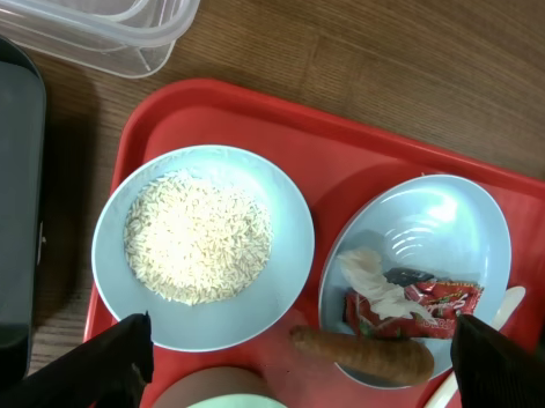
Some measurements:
Input: How much further along its pointing direction must the tool tip go to reach the level of the red snack wrapper?
Output: 7.2 in.
Input: how much the gripper must go left-right, up-down and front-back for touching the carrot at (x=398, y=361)?
Output: Right: 2.8 in; down: 6.4 in; forward: 5.2 in.
Input: Which side of the fingers is the red snack wrapper on, and how far over?
Output: Right: 4.8 in.
